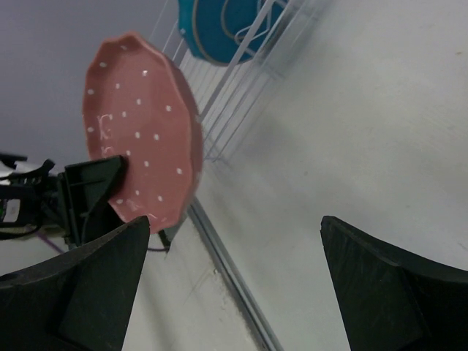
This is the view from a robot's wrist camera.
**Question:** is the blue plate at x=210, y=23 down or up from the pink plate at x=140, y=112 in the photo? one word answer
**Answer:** up

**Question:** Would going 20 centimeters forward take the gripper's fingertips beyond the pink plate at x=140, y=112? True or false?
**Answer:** true

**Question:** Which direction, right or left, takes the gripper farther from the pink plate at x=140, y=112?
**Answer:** right

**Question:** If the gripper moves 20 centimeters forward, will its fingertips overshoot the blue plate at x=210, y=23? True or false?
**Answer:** false

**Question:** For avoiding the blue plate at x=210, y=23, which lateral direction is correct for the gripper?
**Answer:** right

